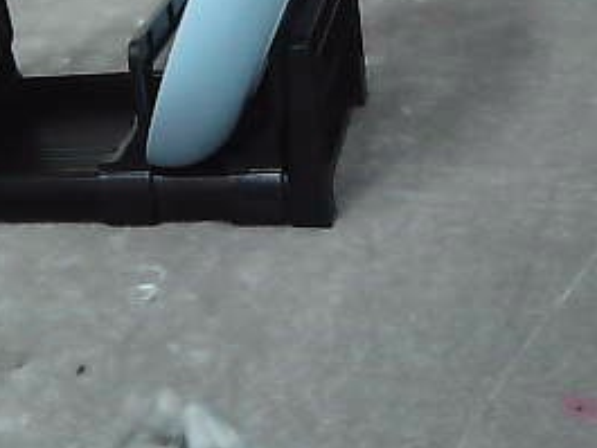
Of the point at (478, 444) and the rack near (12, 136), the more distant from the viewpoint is the rack near (12, 136).
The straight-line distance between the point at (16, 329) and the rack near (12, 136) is 15 cm.
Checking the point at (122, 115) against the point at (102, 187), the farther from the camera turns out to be the point at (122, 115).
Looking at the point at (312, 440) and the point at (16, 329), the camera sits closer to the point at (312, 440).
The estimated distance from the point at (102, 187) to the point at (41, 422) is 12 cm.
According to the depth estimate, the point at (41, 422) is 32 cm from the camera.
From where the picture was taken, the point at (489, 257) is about 37 cm away.
